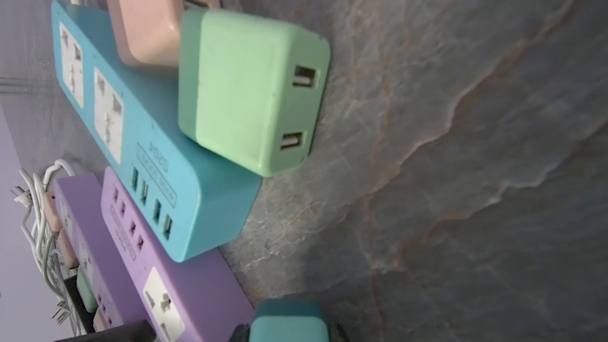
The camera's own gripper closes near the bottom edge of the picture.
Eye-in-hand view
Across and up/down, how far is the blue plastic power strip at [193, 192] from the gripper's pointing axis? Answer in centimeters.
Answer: 3.2 cm left; 4.5 cm up
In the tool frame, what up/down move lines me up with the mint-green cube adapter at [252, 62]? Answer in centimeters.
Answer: 8.5 cm up
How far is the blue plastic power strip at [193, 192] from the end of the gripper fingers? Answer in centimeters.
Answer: 6.0 cm
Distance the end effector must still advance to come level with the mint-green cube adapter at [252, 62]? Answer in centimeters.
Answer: 1.6 cm
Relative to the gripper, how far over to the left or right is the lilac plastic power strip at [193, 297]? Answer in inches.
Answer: 1.7 in left
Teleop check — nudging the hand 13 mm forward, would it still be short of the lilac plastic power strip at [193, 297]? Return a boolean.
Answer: true
